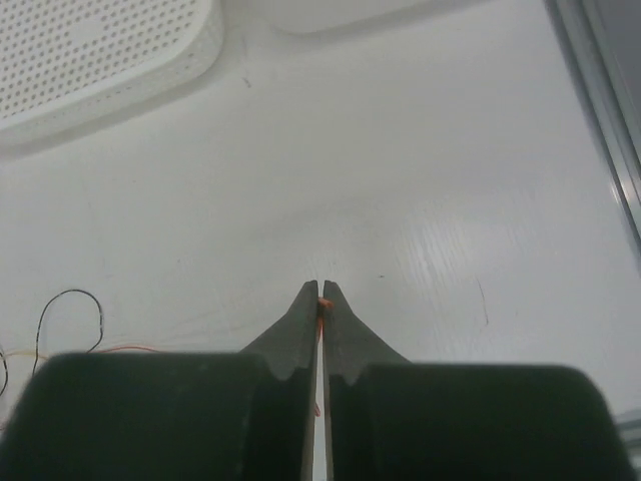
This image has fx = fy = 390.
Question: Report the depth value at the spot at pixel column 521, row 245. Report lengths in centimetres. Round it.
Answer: Approx. 37 cm

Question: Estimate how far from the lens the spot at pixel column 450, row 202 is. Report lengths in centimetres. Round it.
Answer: Approx. 38 cm

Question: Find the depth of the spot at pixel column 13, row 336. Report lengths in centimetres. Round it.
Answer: Approx. 45 cm

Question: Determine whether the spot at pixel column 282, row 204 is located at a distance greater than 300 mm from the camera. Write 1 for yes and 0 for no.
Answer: 1

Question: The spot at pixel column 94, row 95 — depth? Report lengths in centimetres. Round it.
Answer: Approx. 34 cm

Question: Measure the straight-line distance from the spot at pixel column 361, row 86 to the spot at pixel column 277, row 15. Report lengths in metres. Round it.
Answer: Approx. 0.11 m

